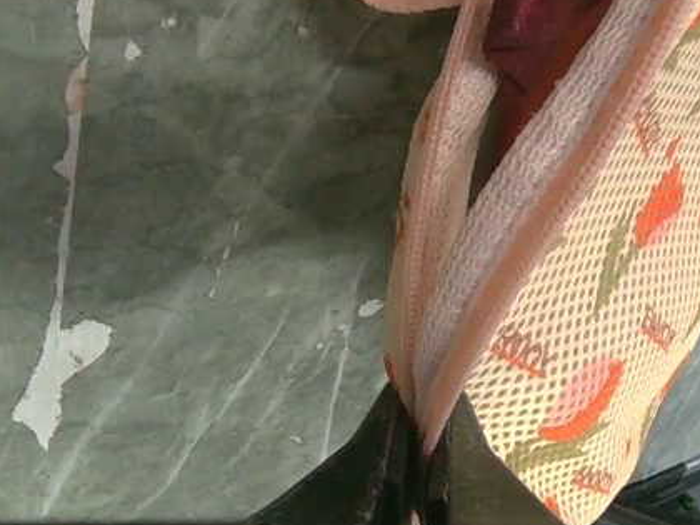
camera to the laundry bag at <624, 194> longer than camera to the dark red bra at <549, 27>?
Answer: Yep
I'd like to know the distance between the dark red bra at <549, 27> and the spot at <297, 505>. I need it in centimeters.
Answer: 8.5 centimeters
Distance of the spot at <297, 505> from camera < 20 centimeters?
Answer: Yep
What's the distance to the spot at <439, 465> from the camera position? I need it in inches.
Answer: 3.8 inches
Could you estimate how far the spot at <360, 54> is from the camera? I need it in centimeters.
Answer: 17.2 centimeters
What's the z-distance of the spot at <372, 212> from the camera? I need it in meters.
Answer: 0.196 meters
